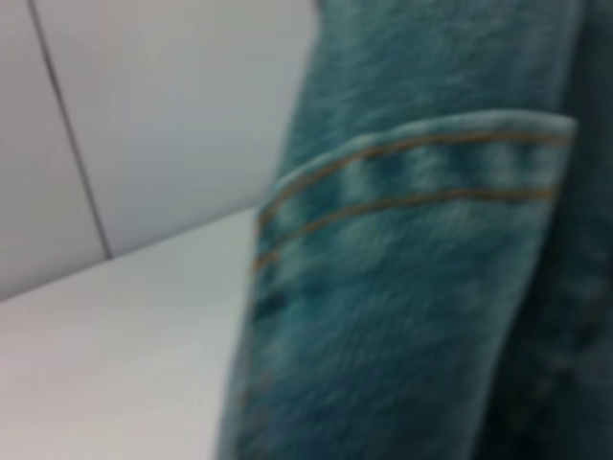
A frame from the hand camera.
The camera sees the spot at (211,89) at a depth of 637mm.
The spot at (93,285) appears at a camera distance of 572mm.
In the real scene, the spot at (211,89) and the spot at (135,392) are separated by 366mm, point to point.
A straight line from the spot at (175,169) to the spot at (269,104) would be 137mm long.
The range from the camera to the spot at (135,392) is 379mm.
